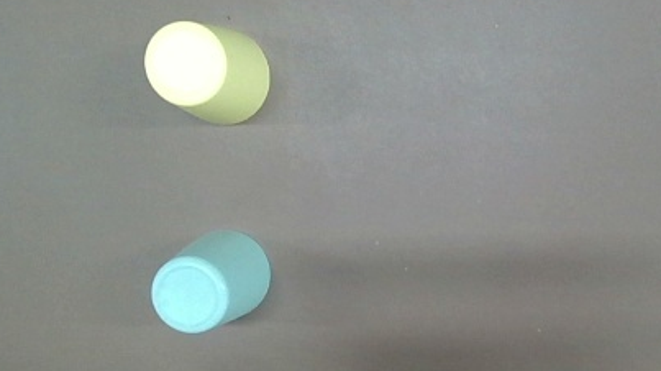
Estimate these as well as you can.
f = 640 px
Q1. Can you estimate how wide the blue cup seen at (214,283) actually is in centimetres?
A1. 6.2 cm

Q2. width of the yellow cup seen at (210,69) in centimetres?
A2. 6.4 cm

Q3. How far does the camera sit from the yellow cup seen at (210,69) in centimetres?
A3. 42.3 cm

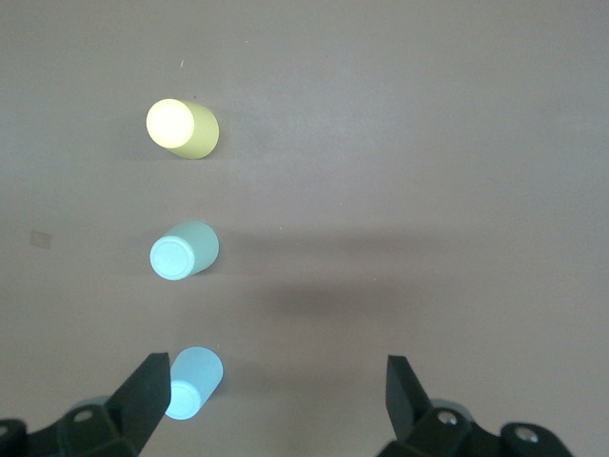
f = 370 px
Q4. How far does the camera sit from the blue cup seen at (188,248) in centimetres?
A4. 44.8 cm

